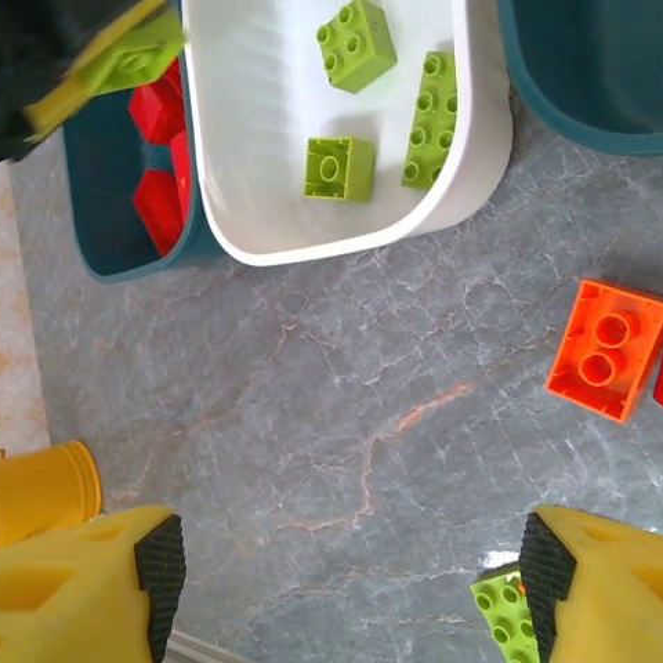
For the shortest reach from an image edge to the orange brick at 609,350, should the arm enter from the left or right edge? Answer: right
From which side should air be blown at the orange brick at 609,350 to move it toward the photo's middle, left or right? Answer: right
